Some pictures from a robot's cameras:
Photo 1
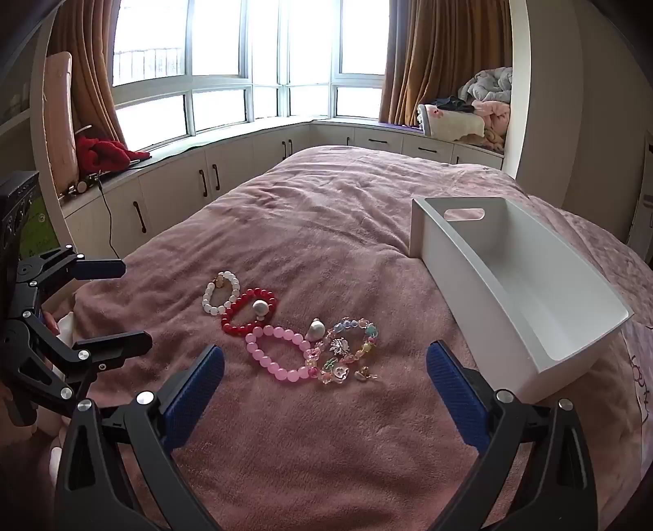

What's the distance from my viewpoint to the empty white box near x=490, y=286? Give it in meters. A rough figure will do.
0.2 meters
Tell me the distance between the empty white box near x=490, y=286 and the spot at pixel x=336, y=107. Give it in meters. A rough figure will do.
2.5 meters
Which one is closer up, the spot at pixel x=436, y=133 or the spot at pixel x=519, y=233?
the spot at pixel x=519, y=233
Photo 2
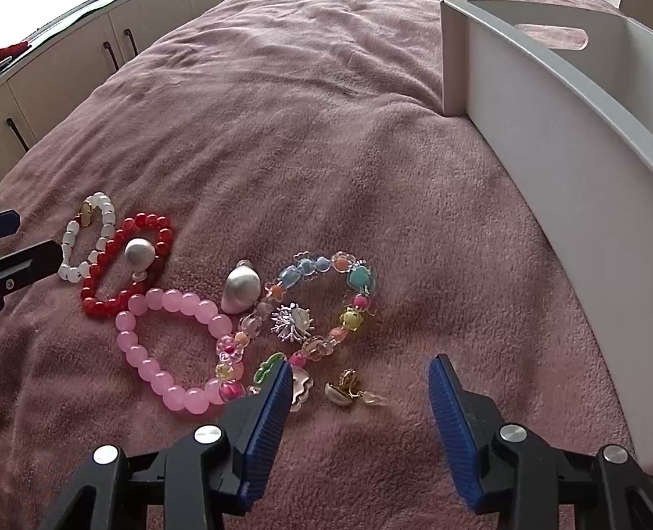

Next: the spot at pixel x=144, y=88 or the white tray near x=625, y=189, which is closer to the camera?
the white tray near x=625, y=189
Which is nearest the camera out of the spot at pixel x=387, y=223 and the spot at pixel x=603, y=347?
the spot at pixel x=603, y=347
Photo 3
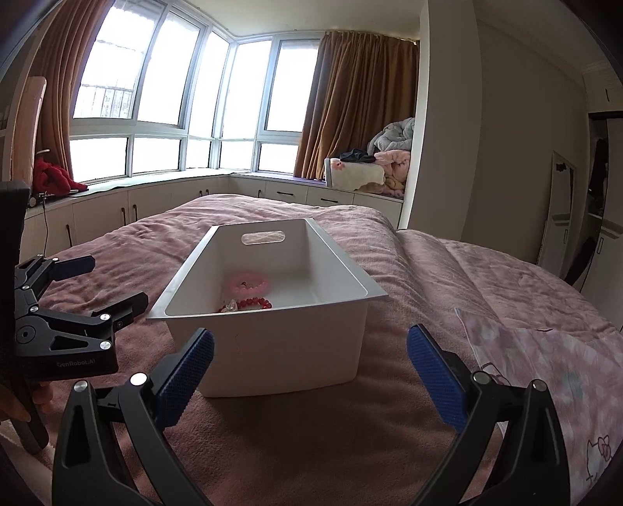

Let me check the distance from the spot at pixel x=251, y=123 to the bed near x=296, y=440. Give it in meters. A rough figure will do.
2.8 meters
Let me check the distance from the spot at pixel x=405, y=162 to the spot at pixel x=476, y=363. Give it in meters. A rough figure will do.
1.7 meters
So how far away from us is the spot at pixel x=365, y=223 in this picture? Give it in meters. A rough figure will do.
0.7 meters
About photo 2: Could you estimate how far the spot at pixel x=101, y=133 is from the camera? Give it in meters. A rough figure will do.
0.3 meters
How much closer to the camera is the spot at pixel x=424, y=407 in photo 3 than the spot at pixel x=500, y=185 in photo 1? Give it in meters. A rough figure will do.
0.4 meters
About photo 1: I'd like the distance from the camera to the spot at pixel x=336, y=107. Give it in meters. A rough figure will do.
2.1 meters
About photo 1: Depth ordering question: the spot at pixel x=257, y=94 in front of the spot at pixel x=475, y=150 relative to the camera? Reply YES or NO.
NO
